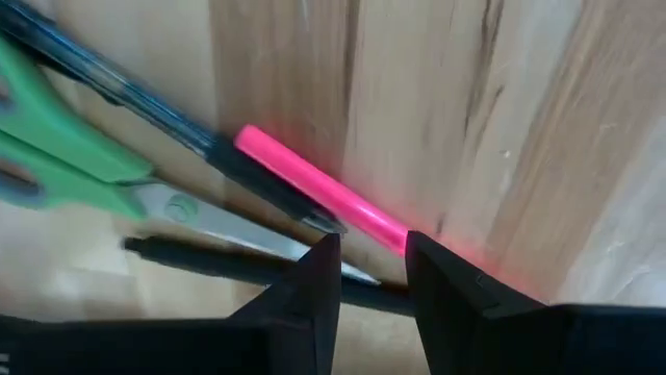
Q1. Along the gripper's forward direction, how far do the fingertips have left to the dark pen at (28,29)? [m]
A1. 0.017 m

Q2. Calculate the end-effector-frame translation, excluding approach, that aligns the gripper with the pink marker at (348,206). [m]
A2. left by 0.008 m / up by 0.008 m

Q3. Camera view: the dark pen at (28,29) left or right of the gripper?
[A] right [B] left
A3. B

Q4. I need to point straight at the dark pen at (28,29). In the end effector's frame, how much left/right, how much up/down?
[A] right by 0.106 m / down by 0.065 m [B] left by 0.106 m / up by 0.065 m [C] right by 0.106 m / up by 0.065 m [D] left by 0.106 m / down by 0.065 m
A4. B

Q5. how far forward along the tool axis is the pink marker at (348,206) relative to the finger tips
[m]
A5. 0.012 m

